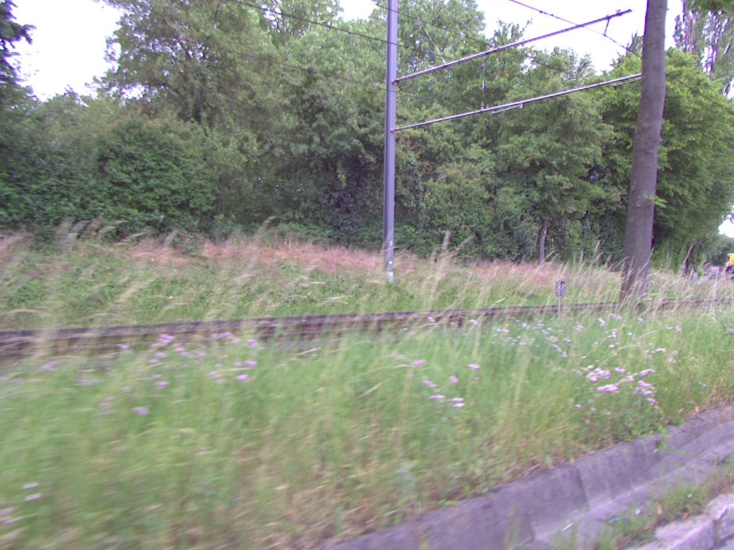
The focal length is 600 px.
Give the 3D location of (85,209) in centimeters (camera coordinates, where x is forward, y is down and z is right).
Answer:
(1610, -169, -758)

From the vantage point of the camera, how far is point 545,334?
189 inches

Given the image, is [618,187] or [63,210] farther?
[618,187]

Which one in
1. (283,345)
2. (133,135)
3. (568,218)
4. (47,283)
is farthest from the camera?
(568,218)

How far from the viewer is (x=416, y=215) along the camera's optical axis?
24.5m

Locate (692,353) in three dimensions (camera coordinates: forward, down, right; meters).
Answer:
(5.17, 0.65, 2.81)

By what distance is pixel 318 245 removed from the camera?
68.3 ft

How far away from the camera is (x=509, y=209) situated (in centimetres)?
2668

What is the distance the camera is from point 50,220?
49.7 feet

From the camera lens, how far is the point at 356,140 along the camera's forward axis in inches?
807

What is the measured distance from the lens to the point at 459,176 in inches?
999

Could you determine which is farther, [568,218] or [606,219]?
[606,219]

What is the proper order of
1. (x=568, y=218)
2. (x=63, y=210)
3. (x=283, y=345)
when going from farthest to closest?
(x=568, y=218) > (x=63, y=210) > (x=283, y=345)

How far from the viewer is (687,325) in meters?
6.35

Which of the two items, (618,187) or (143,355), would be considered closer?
(143,355)

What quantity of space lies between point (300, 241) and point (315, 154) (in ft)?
9.89

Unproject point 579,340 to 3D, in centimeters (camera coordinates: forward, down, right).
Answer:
(449, 47, 159)

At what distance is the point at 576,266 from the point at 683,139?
10.2 metres

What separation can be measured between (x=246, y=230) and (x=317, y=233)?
2.97 meters

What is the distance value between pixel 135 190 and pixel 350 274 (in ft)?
21.9

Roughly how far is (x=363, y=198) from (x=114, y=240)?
942cm

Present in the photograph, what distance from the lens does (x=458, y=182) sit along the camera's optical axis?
2560 centimetres

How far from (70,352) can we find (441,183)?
17.6m
